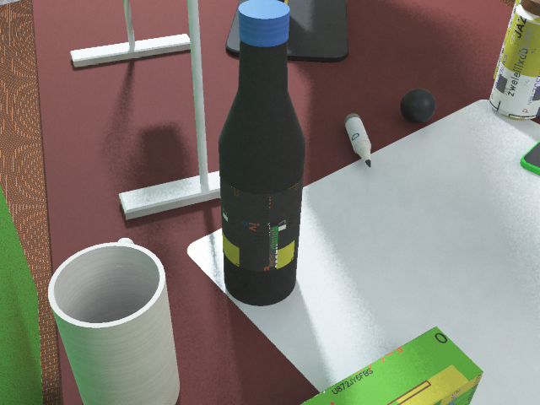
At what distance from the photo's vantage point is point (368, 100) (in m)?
0.72

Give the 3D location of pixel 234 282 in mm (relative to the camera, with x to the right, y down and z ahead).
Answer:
(-27, 63, 465)

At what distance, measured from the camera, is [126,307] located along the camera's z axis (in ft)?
1.31

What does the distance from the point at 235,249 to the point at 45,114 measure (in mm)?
365

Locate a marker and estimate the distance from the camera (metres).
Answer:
(359, 137), 0.628 metres

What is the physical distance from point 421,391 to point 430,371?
17 mm

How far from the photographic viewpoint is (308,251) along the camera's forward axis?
52.1cm

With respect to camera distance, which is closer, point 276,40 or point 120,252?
point 276,40

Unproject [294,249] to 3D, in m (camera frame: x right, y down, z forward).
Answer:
(0.018, 0.036, 0.451)

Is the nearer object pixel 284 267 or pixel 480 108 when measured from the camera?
pixel 284 267

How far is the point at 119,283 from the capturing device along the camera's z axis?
15.17 inches

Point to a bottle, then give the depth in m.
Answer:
[261,164], 0.383 m

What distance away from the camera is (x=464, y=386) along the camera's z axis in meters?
0.38

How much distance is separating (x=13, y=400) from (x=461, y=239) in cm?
81.1

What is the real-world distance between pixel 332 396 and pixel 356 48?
0.58m

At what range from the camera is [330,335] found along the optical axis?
1.481 feet

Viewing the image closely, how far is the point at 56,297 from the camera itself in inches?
13.46

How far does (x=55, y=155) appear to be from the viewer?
623 mm

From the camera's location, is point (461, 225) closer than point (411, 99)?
Yes
